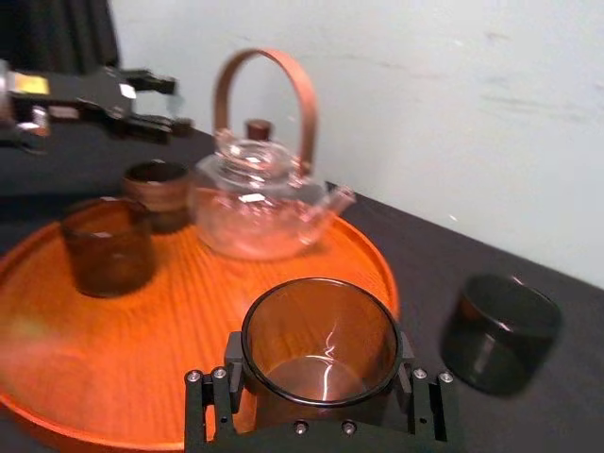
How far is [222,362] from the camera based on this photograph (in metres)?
0.258

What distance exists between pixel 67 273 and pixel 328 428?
0.303 meters

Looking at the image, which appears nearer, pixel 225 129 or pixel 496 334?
pixel 496 334

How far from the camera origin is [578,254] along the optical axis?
1.362ft

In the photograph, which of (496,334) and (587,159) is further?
(587,159)

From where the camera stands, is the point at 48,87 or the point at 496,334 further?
the point at 48,87

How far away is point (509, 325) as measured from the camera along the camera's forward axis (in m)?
0.240

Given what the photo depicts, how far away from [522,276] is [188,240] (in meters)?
0.365

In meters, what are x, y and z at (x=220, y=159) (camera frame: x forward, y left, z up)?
(0.372, 0.084, 0.073)

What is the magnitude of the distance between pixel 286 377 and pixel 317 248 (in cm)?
22.4

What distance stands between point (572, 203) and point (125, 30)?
97.2 centimetres

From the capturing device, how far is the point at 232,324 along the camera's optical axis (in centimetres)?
29.3

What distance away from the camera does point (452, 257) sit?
0.428 meters

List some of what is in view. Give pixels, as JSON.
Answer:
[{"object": "glass", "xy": [321, 344]}]

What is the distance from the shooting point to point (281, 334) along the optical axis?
19.3cm

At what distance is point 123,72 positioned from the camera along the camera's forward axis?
395 mm

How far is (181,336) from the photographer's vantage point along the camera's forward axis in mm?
275

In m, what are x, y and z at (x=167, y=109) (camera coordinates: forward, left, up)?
(0.865, 0.319, 0.289)
